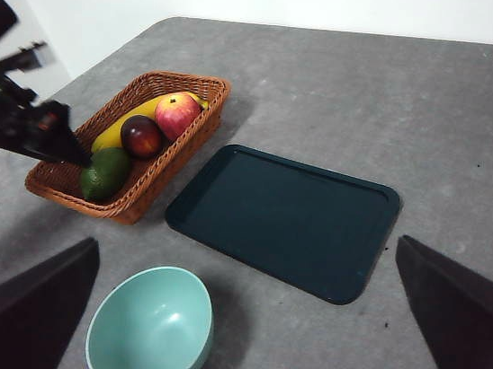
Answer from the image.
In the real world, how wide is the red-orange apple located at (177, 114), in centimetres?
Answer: The red-orange apple located at (177, 114): about 6.7 cm.
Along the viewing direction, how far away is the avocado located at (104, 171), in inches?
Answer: I'd estimate 22.0 in.
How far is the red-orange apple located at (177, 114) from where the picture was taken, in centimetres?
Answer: The red-orange apple located at (177, 114) sits about 59.0 cm away.
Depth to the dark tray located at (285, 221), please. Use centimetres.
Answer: 48.9 cm from the camera.
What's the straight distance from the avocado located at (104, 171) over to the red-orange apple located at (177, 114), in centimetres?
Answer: Roughly 12.9 cm.
